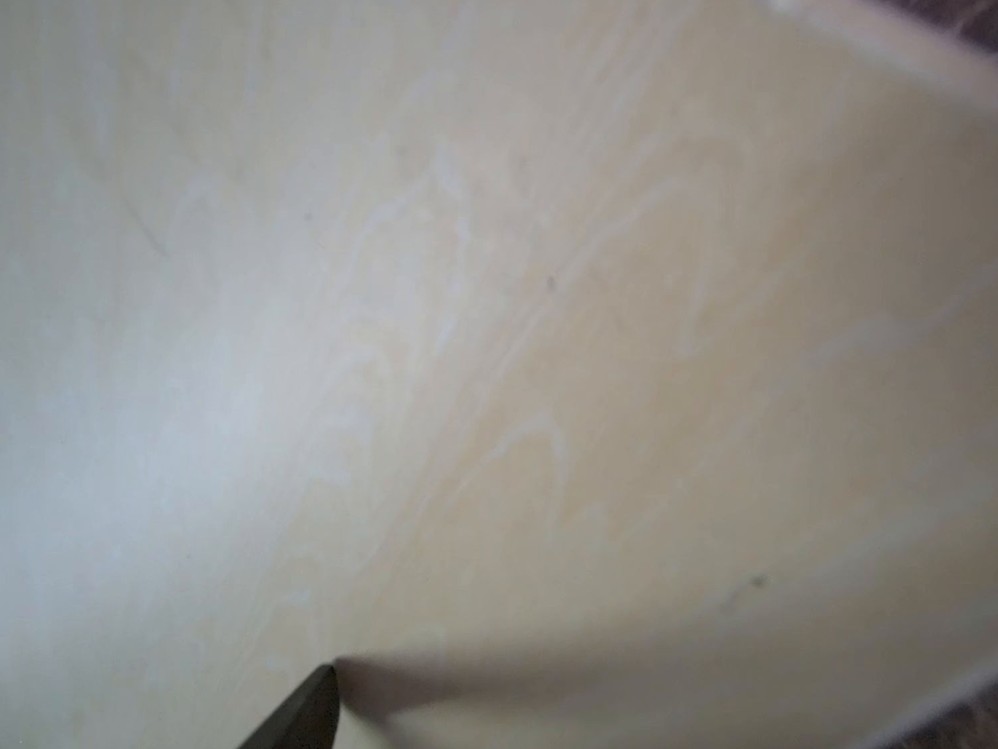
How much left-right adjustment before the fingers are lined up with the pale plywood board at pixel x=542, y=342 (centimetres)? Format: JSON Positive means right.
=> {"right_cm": 0.3}
